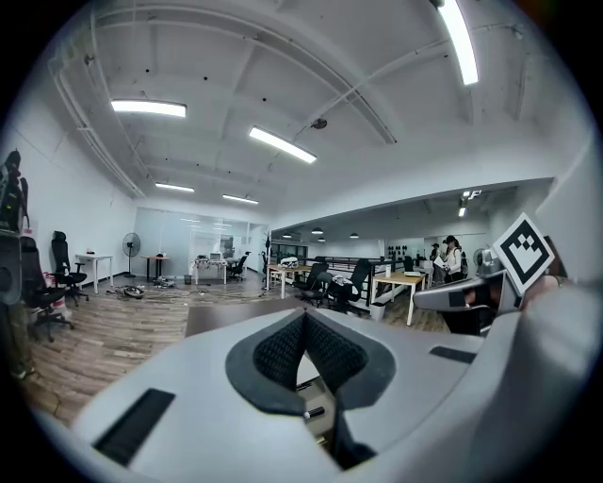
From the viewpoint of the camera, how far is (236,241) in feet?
16.587

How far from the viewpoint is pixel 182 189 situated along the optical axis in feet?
10.307

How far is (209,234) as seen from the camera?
176.56 inches

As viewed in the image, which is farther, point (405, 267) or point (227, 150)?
point (405, 267)

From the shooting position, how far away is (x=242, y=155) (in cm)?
319.7

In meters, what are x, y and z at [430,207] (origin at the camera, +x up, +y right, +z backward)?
(1.194, 4.576, -3.971)

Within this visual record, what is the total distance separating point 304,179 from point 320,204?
1.183 meters

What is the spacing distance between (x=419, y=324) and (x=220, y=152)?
5.576 m

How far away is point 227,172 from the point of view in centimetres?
395.2

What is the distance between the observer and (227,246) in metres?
4.851

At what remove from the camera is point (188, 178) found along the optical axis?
3.793m

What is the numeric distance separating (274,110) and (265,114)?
20.1 centimetres

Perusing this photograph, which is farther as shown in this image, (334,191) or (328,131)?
(334,191)

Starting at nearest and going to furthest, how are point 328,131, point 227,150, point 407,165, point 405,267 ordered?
point 407,165
point 328,131
point 227,150
point 405,267

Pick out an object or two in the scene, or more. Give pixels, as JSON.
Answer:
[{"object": "marker", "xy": [315, 413]}]

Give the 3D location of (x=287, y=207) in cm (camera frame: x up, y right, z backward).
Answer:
(120.2, -50.0, -499.5)

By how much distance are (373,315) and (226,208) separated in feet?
17.843

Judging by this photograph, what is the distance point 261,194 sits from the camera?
5.329 m
